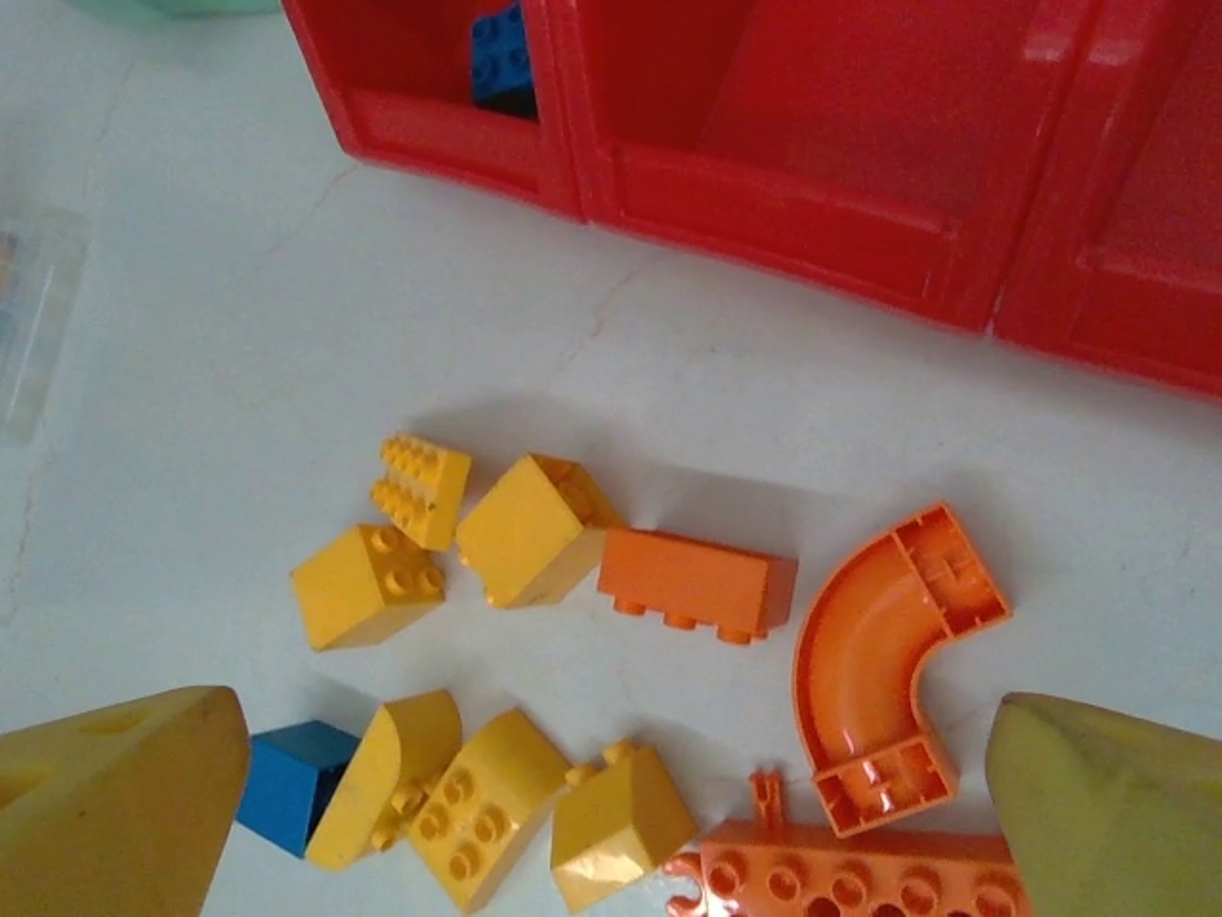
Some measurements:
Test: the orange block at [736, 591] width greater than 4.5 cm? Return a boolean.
False

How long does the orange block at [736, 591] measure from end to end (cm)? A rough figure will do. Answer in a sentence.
The estimated length of the orange block at [736, 591] is 5 cm.

